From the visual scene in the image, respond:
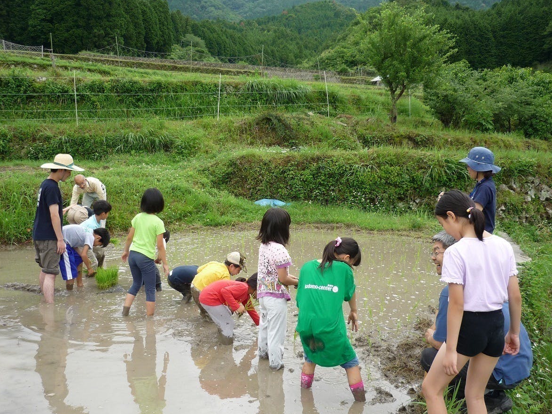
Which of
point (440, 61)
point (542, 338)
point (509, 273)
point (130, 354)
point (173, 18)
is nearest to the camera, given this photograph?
point (509, 273)

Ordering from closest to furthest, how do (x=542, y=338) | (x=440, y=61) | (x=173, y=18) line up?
(x=542, y=338), (x=440, y=61), (x=173, y=18)

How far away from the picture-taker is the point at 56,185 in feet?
18.0

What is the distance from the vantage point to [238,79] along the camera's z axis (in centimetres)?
2130

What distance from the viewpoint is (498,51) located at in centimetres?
4795

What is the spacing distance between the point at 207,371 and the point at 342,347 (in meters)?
1.41

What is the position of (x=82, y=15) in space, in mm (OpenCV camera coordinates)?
(-15776, -15590, 37039)

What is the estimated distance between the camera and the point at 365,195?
12.3m

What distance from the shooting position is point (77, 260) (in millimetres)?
6492

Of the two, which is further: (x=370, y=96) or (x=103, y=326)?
(x=370, y=96)

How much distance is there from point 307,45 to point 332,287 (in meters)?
77.6

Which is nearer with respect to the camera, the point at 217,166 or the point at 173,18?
the point at 217,166

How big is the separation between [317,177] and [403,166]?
7.70ft

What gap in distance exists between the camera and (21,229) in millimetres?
8875

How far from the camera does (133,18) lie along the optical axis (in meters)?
42.8

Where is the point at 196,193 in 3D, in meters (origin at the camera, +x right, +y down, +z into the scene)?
(-1.93, -0.33, 11.12)

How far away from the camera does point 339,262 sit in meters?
3.71

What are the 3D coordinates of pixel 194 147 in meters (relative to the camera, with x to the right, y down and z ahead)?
(-2.68, -1.97, 15.07)

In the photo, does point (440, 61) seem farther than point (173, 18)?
No

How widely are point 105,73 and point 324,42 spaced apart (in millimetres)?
58479

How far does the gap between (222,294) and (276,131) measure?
12717 millimetres

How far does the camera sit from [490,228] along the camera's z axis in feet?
16.7

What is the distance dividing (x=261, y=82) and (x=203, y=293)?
1710 cm
